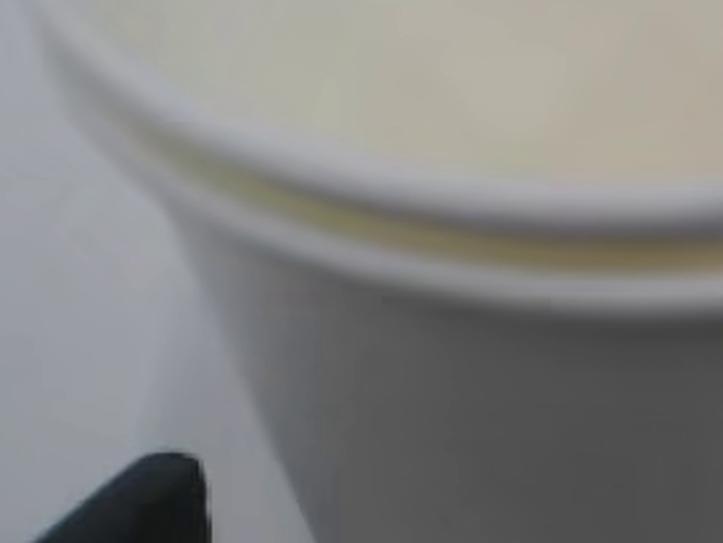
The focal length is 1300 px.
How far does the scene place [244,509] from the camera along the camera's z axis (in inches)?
5.83

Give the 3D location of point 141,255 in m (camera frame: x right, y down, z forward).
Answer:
(-0.029, -0.002, 0.183)

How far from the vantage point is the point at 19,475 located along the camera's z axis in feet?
0.515

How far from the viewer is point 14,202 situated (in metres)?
0.196

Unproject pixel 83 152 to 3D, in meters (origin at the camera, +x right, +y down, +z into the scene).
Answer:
(-0.041, -0.018, 0.203)

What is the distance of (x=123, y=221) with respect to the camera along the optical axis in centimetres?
18.9

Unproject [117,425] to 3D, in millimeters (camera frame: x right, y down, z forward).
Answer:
(-28, 18, 161)

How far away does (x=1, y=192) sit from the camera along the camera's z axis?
19.8cm

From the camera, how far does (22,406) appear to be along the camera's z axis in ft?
0.541

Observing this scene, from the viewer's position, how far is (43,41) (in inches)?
8.98

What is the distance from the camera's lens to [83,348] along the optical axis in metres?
0.171

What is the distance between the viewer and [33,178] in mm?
199
